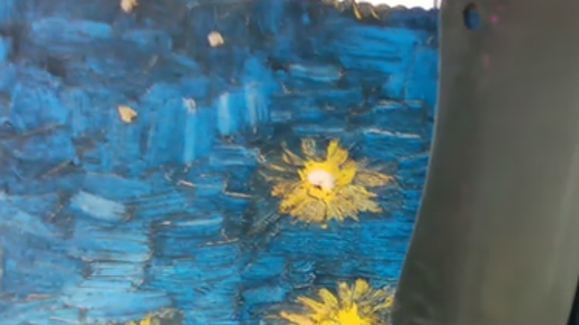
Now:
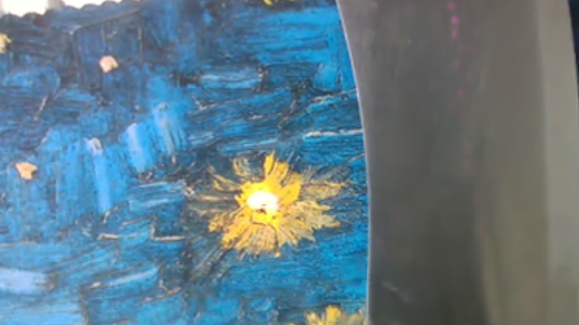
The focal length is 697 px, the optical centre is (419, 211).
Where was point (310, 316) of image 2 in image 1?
[341, 284]
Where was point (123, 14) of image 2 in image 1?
[236, 1]
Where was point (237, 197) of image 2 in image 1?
[300, 171]
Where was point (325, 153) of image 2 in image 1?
[381, 149]
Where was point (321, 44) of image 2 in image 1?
[394, 58]
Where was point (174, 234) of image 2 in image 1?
[242, 192]
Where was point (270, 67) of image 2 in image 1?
[349, 69]
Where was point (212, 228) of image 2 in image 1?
[275, 193]
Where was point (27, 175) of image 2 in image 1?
[126, 118]
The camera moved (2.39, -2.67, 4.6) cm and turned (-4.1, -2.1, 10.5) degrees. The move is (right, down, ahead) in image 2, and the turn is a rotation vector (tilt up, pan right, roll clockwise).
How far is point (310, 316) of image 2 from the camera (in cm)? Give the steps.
Same point in image 1: (341, 284)
Lens distortion: small
With the camera's turn undone = (341, 284) rotated by (4.1, 2.1, -10.5) degrees = (377, 245)
Shift in y = 245 − 316 = -71 px
Pixels from centre = 245 − 211 = 34 px
Depth = (focal length × move down − pixels from centre × move ahead) ÷ shift = (697 × (-2.67) − 34 × 4.6) ÷ (-71) = (-1860.99 − 156.4) ÷ (-71) = -2017.39 ÷ (-71) = 28.4 cm
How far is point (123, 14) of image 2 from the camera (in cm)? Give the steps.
Same point in image 1: (236, 1)
Lens distortion: small
With the camera's turn undone = (236, 1) rotated by (4.1, 2.1, -10.5) degrees = (219, -17)
Shift in x = 219 − 123 = 96 px
Pixels from centre = 219 − 419 = -200 px
Depth = (focal length × move right − pixels from centre × move ahead) ÷ shift = (697 × 2.39 − (-200) × 4.6) ÷ 96 = (1665.83 − (-920)) ÷ 96 = 2585.83 ÷ 96 = 26.9 cm
